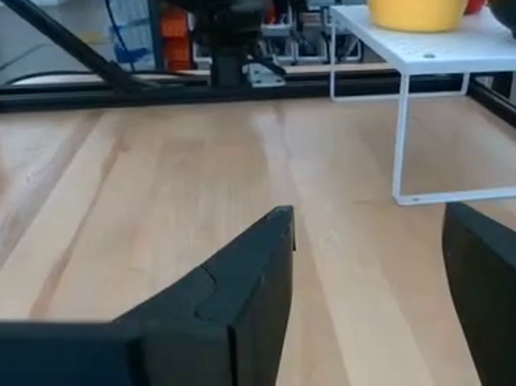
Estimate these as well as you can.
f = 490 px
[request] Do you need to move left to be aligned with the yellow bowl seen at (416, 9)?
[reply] no
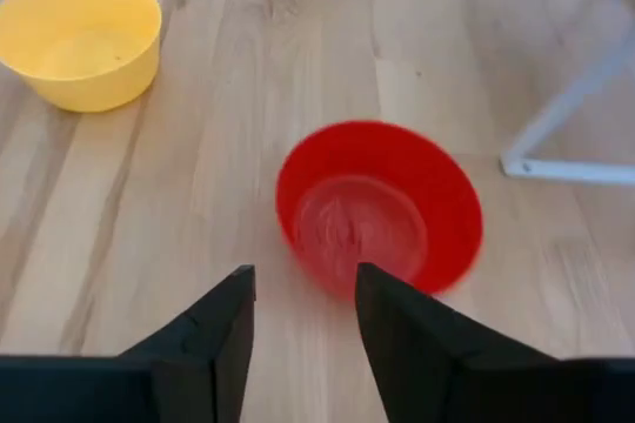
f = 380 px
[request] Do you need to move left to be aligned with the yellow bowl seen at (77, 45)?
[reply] yes
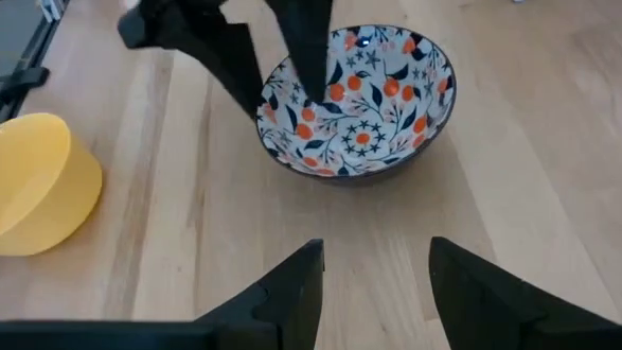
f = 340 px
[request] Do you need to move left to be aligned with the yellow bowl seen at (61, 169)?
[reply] yes
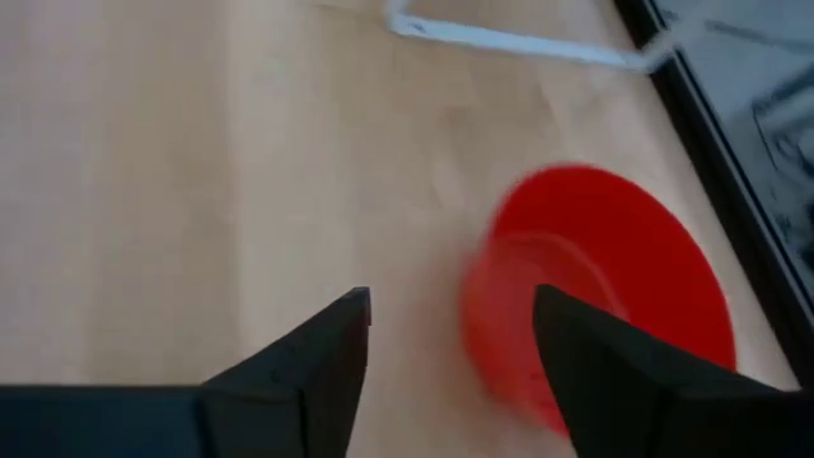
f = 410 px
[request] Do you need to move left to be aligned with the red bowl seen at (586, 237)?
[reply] no
